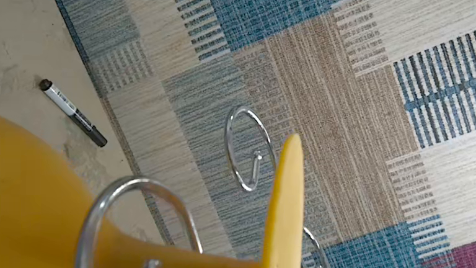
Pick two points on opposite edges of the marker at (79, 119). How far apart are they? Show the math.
Actual span ≈ 14.0 cm
Edges: (41, 80), (105, 145)
Span in pixels = √((105 − 41)² + (145 − 80)²) = 91 px
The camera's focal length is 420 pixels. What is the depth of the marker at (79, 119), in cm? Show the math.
Depth = focal length × actual span ÷ span in pixels = 420 × 14.0 ÷ 91 = 64.6 cm
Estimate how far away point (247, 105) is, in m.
0.765
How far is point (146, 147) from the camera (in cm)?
80.6
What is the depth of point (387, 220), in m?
0.788
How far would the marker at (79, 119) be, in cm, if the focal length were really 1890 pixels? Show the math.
Depth = focal length × actual span ÷ span in pixels = 1890 × 14.0 ÷ 91 = 290.8 cm
